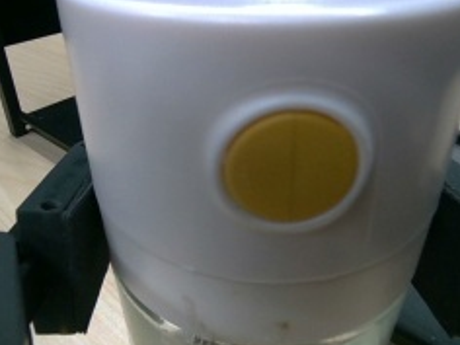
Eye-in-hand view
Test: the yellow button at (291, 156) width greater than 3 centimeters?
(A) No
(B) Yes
(A)

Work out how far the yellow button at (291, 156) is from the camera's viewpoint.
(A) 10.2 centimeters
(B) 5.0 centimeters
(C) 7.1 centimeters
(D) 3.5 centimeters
(B)

